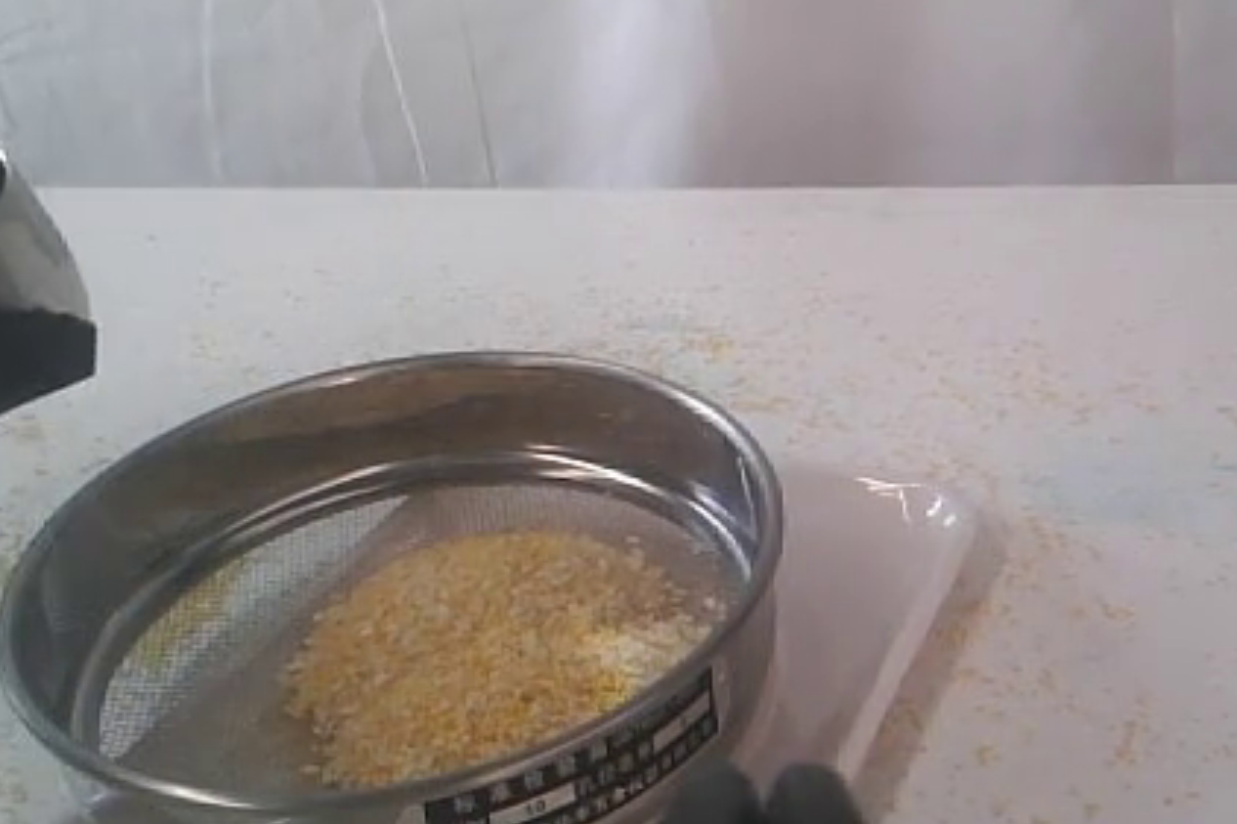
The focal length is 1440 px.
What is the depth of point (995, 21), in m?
0.744
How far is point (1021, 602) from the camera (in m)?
0.427
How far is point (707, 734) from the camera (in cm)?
34.8
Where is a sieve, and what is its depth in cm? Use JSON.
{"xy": [159, 605], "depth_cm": 43.4}
